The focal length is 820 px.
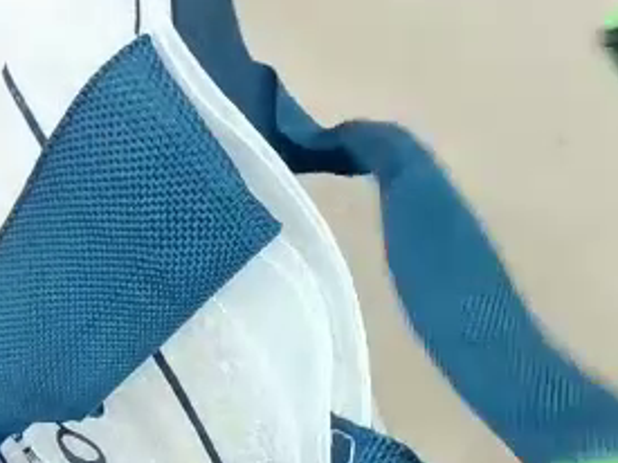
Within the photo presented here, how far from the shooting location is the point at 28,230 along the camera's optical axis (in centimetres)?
13.2

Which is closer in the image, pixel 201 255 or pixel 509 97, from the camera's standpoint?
pixel 201 255

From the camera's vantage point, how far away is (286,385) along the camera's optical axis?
131 millimetres

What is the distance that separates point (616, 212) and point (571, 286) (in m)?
0.059

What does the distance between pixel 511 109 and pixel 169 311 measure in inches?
14.47

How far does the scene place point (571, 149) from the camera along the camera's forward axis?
18.29 inches

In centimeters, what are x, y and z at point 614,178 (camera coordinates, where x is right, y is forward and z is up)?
(18.3, 46.7, 3.5)

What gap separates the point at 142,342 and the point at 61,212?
0.027 m

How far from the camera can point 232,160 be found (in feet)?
0.384

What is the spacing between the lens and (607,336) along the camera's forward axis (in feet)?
1.443

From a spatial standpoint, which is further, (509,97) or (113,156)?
(509,97)

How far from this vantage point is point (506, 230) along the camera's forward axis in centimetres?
44.1

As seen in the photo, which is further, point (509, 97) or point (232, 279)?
point (509, 97)

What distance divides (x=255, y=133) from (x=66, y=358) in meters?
0.060

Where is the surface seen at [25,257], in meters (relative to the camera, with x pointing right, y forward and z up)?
(-0.049, 0.136, -0.004)

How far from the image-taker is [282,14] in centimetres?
44.3

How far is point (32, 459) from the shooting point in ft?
0.623

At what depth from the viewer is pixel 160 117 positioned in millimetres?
114

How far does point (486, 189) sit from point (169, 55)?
0.352 meters

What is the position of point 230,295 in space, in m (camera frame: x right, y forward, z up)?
(-0.013, 0.131, -0.010)

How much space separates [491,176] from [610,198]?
3.13 inches
